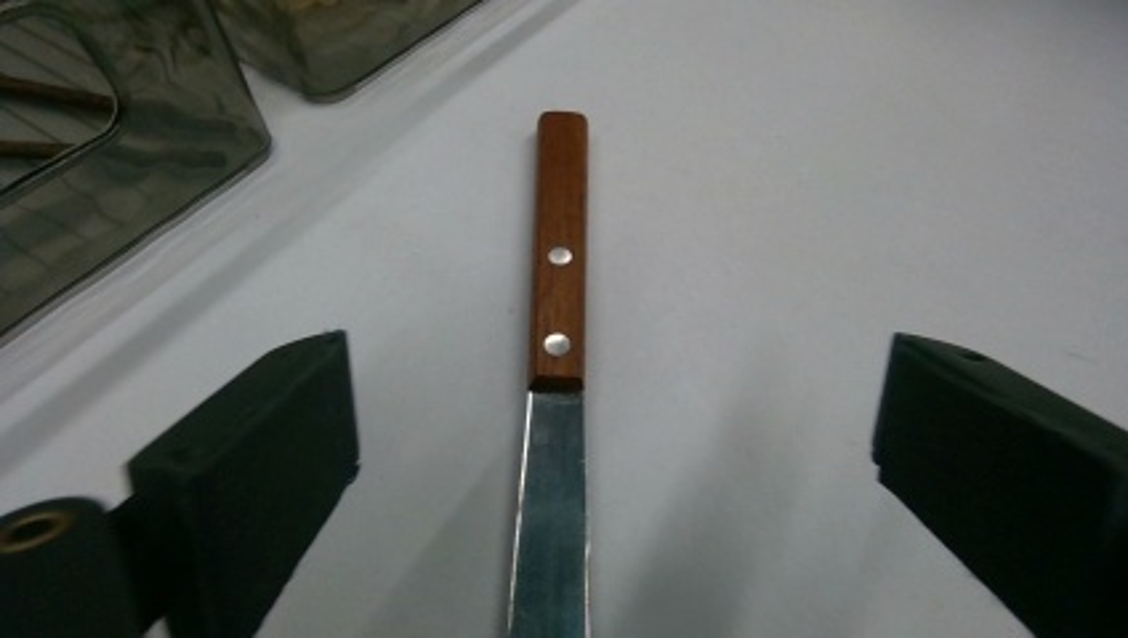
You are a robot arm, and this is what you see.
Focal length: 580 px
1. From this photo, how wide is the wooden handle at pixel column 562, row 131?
1.3 cm
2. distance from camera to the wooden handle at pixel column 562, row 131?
17.8 cm
